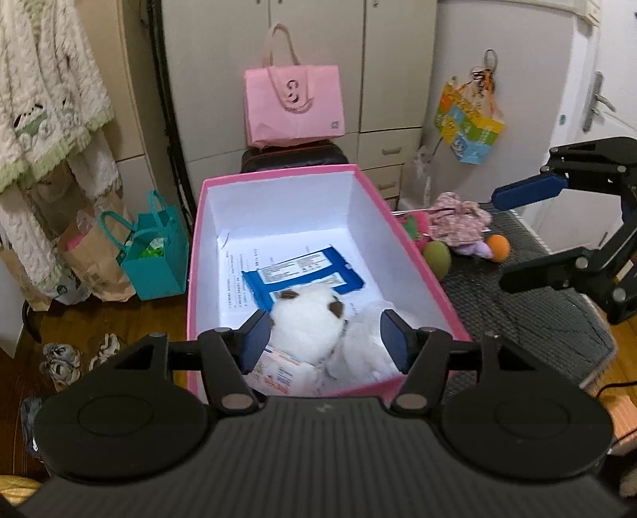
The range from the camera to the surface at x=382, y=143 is 1244mm.
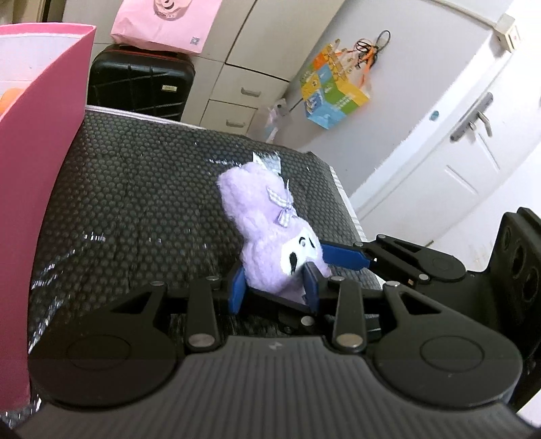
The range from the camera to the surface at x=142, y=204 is 199mm.
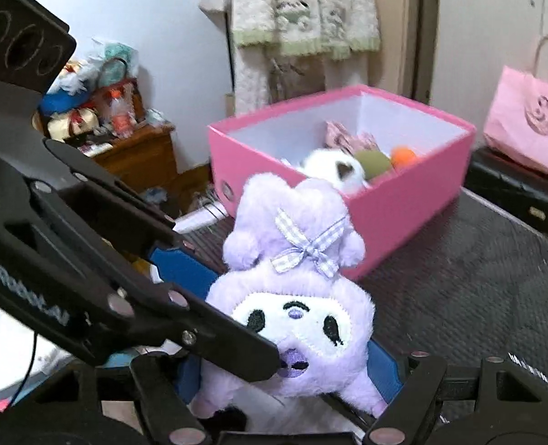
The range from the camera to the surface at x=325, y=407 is 222mm.
